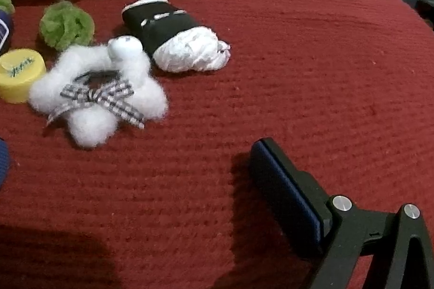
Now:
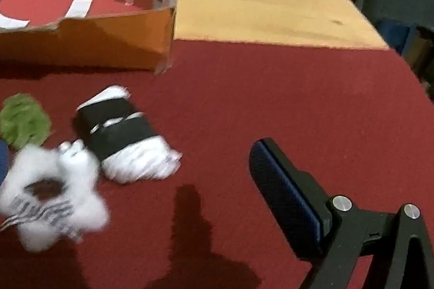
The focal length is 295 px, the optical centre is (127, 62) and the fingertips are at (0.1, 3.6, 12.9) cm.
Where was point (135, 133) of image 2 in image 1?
[184, 23]
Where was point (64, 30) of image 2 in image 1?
out of view
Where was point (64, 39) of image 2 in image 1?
out of view
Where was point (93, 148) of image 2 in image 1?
[142, 41]
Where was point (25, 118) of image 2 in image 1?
[70, 16]
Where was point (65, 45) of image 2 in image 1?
out of view
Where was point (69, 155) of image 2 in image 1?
[122, 41]
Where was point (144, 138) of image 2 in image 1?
[194, 26]
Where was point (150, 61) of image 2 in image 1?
out of view
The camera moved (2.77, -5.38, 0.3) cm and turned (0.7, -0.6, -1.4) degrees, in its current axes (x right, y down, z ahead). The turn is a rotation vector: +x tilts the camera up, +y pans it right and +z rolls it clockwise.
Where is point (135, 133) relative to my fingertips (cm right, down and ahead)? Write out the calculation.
Same point in image 1: (184, 23)
Lens distortion: small
Corrected for the turn = (184, 23) rotated by (-0.7, 0.6, 1.4) degrees = (188, 28)
Parallax in y = 28 − 133 = -105 px
Pixels from centre = 28 − 62 = -34 px
Depth = (focal length × move down − pixels from centre × move ahead) / parallax = (295 × (-5.38) − (-34) × 0.3) / (-105) = (-1587.1 − (-10.2)) / (-105) = -1576.9 / (-105) = 15.0 cm
Right of the camera = (x − centre x) × depth / focal length = (135 − 127) × 15.0 / 295 = 0.4 cm
Down from the camera = (y − centre y) × depth / focal length = (133 − 62) × 15.0 / 295 = 3.6 cm
From the fingertips = (right, down, depth) − fingertips = (0.4, 3.6, 15.0) − (0.1, 3.6, 12.9) = (0.3, 0.0, 2.1) cm
Between the fingers? no
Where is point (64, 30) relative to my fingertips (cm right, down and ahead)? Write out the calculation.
Same point in image 1: out of view, so can't triangulate
Depth ≈ 18.1 cm
Right of the camera = (x − centre x) × depth / focal length = (64 − 127) × 18.1 / 295 = -3.9 cm
Down from the camera = (y − centre y) × depth / focal length = (30 − 62) × 18.1 / 295 = -2.0 cm
From the fingertips = (right, down, depth) − fingertips = (-3.9, -2.0, 18.1) − (0.1, 3.6, 12.9) = (-4.0, -5.6, 5.2) cm
Between the fingers? no
